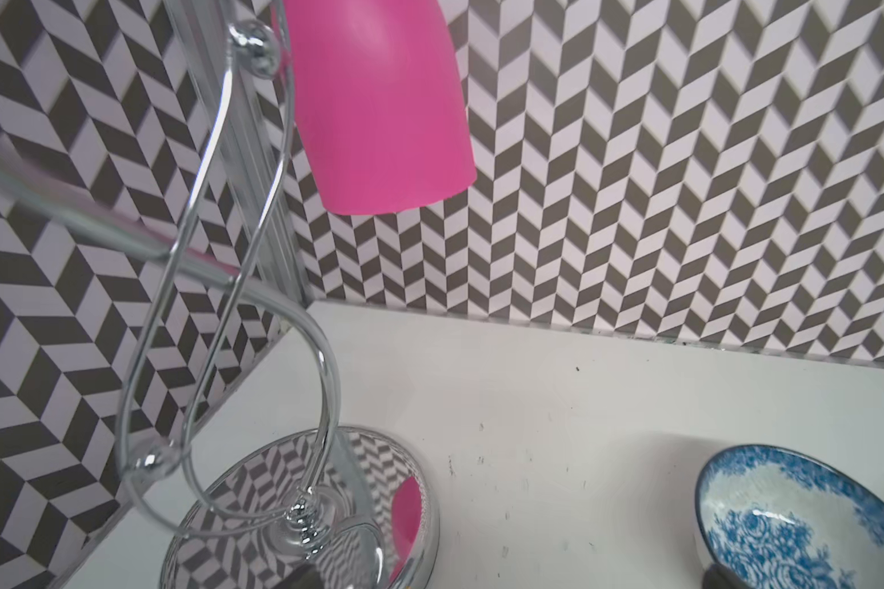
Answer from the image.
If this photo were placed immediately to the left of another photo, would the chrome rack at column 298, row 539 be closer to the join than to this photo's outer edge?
no
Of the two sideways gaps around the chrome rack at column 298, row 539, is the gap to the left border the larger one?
no
